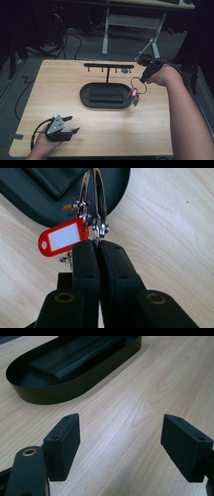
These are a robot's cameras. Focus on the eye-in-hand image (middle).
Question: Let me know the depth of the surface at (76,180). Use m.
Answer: 0.308 m

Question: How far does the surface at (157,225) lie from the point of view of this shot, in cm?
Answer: 33.8 cm

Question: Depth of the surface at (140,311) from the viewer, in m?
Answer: 0.070 m

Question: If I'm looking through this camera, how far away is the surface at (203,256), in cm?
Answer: 35.4 cm

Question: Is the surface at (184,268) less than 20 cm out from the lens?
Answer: no

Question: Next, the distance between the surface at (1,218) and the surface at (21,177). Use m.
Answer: 0.060 m

